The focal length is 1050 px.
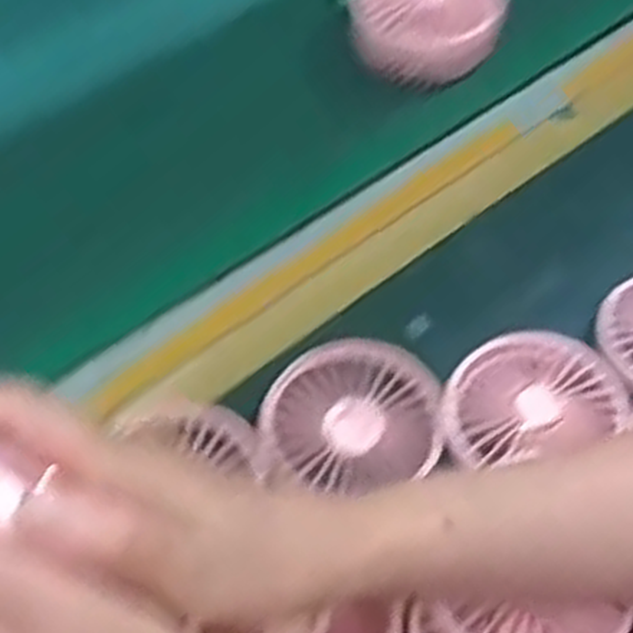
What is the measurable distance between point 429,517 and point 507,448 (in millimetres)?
155

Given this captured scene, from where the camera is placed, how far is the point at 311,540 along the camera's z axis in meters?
0.335

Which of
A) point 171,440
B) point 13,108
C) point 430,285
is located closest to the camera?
point 171,440

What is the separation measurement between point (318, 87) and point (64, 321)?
26.0cm

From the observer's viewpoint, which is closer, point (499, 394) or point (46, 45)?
point (499, 394)

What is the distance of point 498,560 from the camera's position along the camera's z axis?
0.360 metres

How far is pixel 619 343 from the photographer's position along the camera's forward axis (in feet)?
1.739

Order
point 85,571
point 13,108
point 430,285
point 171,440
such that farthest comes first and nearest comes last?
point 13,108
point 430,285
point 171,440
point 85,571

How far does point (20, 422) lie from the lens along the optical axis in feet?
1.132

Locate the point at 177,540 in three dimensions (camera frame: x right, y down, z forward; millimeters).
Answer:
(-42, 67, 314)

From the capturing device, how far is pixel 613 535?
1.190ft

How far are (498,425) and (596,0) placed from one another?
972 millimetres

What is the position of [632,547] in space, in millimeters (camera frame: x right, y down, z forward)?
(113, 83, 364)

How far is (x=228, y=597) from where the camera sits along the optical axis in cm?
31.8

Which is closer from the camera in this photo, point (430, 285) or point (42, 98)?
point (430, 285)

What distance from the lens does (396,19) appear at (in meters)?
0.646

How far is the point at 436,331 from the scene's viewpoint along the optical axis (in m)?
0.599

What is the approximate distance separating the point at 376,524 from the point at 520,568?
61 mm

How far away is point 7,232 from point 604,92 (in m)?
0.408

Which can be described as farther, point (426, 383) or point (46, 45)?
point (46, 45)

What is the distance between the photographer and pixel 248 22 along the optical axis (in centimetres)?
78.4

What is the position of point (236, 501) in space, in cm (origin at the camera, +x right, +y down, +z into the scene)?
(-2.5, 5.9, 33.3)

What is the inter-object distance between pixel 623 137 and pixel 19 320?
421 mm
